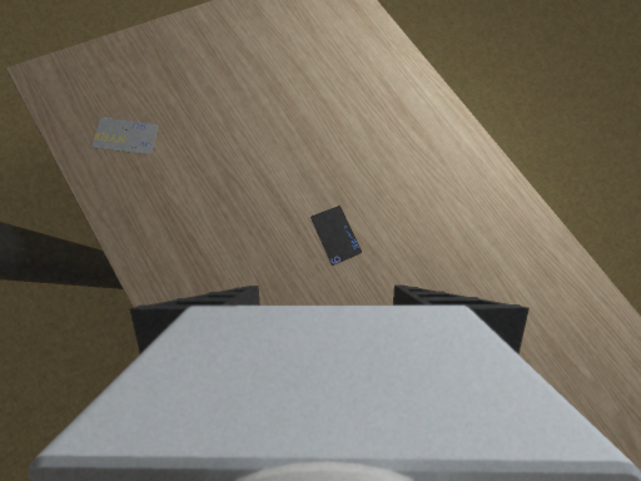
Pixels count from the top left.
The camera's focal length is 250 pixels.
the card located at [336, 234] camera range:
402 mm
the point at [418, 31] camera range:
1743 mm
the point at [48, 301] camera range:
1095 mm
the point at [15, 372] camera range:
1022 mm
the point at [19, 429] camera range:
982 mm
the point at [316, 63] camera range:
478 mm
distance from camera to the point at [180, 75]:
436 mm
